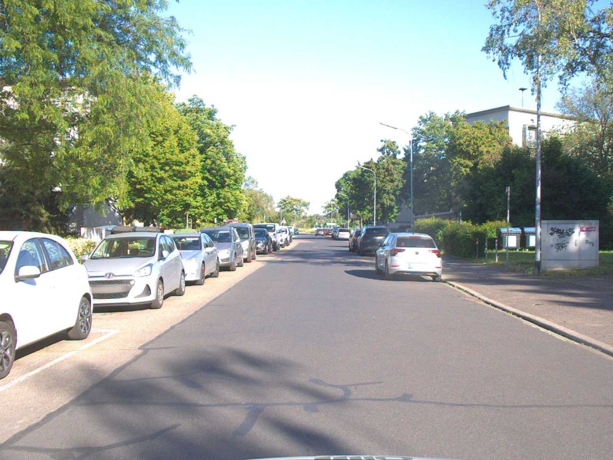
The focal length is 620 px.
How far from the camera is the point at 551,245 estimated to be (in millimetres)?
19643

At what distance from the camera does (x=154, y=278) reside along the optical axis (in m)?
12.2

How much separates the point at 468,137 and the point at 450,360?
66.7 m

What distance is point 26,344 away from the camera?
7433mm

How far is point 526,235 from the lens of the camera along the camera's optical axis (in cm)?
3644

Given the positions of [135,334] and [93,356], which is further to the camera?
[135,334]

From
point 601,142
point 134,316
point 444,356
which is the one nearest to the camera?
point 444,356

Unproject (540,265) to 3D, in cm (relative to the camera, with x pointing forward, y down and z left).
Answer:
(2057, 115, -787)

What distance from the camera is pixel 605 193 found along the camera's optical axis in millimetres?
39728

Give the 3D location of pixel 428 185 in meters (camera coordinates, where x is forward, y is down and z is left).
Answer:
(76.63, -5.31, -15.24)

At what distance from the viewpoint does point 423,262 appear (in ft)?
60.8

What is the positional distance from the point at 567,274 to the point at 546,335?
33.5ft

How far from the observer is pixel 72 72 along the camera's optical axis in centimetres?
1923

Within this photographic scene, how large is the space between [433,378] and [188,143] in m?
36.9

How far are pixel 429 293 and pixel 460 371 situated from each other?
8.55 meters

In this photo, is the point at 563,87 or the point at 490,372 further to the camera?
the point at 563,87

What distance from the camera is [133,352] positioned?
7.94 metres

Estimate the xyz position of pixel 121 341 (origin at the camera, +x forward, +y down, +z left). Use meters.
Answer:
(8.83, 1.49, 2.60)

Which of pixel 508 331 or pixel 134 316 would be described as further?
pixel 134 316

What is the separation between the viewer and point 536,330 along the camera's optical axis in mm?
9717

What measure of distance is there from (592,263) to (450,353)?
45.8ft

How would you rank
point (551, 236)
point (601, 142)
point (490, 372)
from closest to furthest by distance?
1. point (490, 372)
2. point (551, 236)
3. point (601, 142)

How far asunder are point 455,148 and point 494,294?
194 ft
